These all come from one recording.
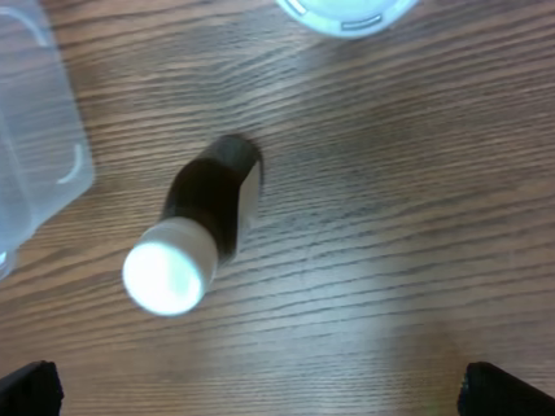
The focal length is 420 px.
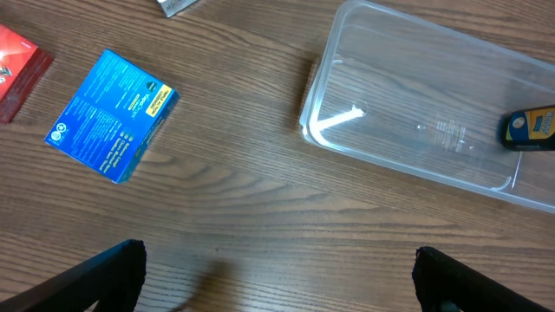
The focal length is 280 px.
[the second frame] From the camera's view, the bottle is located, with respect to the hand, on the right.
